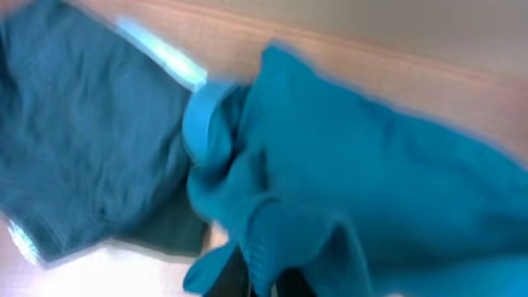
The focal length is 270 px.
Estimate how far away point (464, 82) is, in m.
0.508
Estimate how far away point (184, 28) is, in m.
0.452
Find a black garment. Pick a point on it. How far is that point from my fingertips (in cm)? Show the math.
Where the fingertips would meet: pixel (262, 243), depth ~ 9.5 cm
Black garment: pixel (94, 161), depth ~ 30.5 cm
Ahead = object depth - fingertip depth = 30.5 - 9.5 = 21.0 cm
Right of the fingertips ~ -19.5 cm
Down from the fingertips ~ -2.0 cm
Distance = sqrt(ahead**2 + right**2 + down**2) = sqrt(21.0**2 + (-19.5)**2 + (-2.0)**2) = 28.7 cm
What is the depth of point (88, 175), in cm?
29.9
